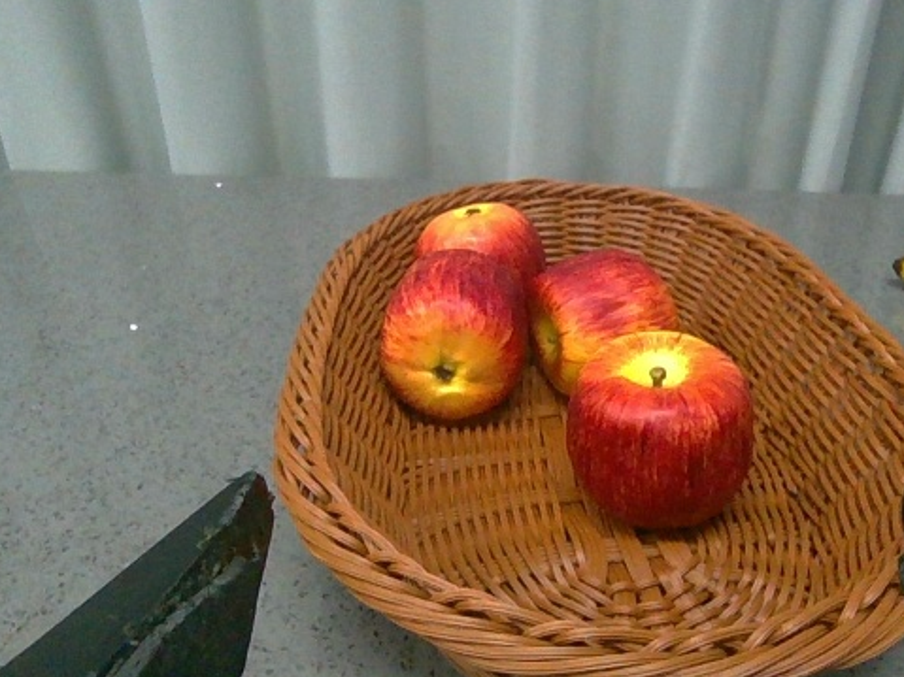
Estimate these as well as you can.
**Compare the basket with the apple located at (661, 410): which one is closer to the camera?**
basket

**Give me the width of the apple located at (661, 410), please. (in cm) Leave out the unit.**
6

